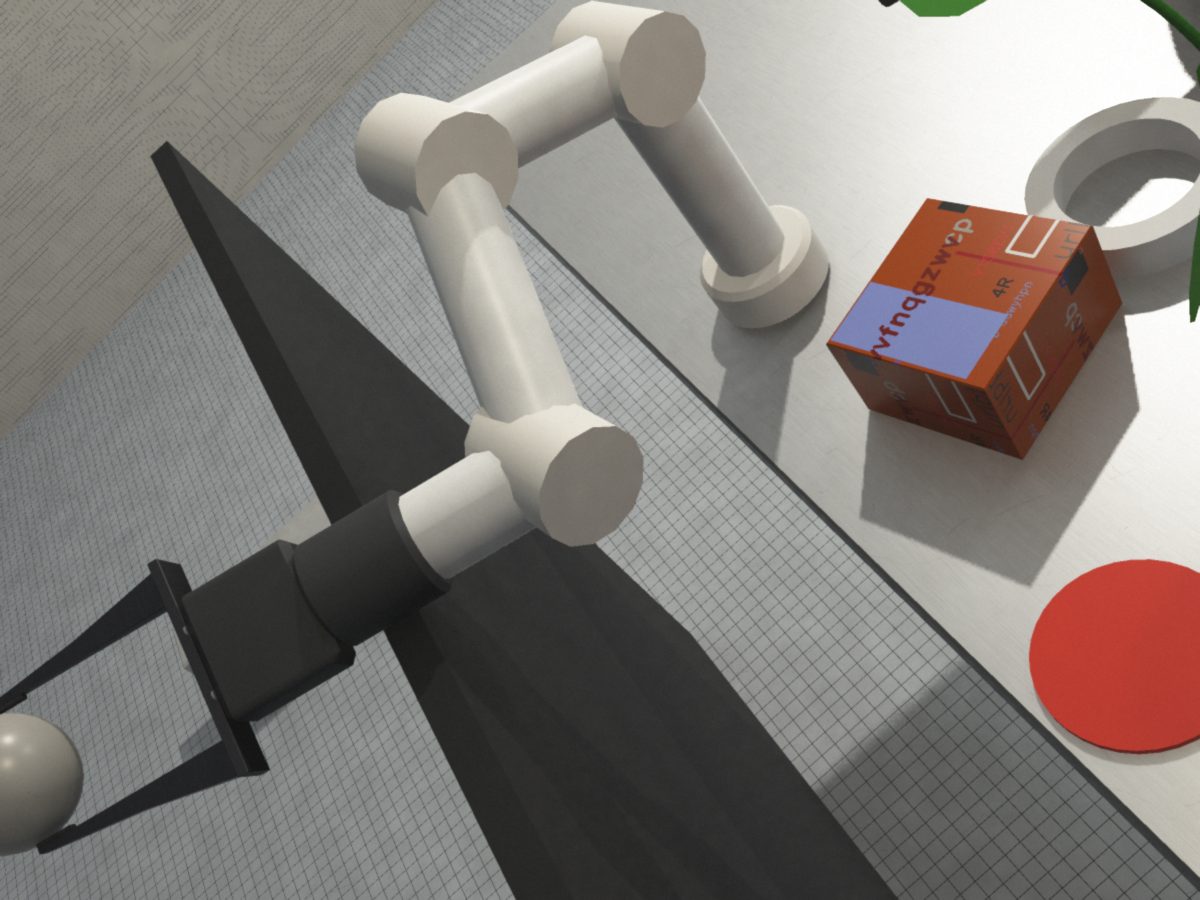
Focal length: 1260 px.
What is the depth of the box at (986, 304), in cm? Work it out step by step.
True size ≈ 12.4 cm
Endpoints: (911, 422), (1042, 217)
Size in pixels = √((1042 - 911)² + (422 - 217)²) = 243 px
Depth = focal length × true size / size in pixels = 1260 × 12.4 / 243 = 64.3 cm
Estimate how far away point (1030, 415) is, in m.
0.626
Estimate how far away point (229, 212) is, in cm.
107.6
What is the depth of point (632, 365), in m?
2.119
